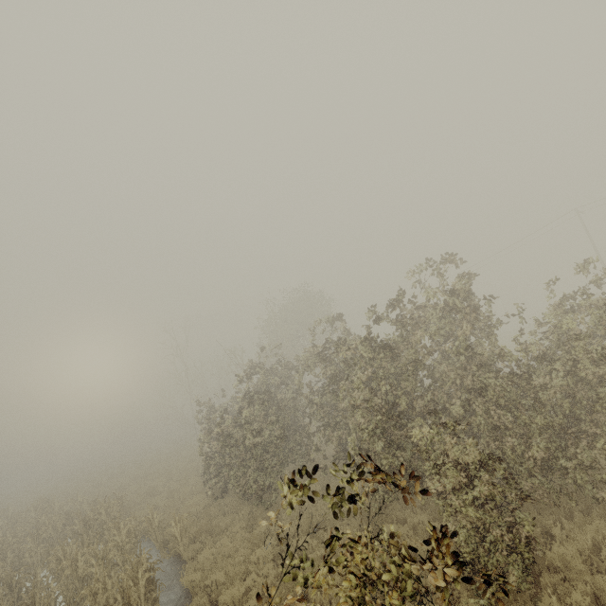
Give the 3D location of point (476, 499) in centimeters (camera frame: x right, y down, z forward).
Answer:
(327, 370, 571)

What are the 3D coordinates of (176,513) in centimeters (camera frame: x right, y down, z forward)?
(-627, 1046, 1504)

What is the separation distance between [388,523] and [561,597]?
4.08 m

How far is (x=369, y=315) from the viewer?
37.8 feet

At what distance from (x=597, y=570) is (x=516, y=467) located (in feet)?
6.66

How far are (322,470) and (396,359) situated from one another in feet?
19.2

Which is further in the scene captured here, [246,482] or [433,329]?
[246,482]

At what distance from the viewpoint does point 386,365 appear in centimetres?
1004

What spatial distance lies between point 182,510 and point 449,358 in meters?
13.9

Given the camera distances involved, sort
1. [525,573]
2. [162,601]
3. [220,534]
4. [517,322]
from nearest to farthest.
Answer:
[525,573] < [162,601] < [220,534] < [517,322]

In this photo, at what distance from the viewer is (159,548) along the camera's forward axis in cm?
1211

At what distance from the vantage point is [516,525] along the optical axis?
5.56 m

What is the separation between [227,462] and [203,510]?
117 inches

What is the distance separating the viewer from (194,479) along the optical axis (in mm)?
18844

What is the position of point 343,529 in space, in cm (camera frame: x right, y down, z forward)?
(124, 700, 936)

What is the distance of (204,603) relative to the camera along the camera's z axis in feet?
26.6

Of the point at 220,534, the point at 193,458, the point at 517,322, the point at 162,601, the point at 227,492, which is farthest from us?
the point at 517,322

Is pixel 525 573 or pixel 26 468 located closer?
pixel 525 573

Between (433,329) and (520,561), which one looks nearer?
(520,561)

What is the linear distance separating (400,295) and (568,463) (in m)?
5.94

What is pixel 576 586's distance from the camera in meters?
5.57

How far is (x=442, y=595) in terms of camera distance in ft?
6.76

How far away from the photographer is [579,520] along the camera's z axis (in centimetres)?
667
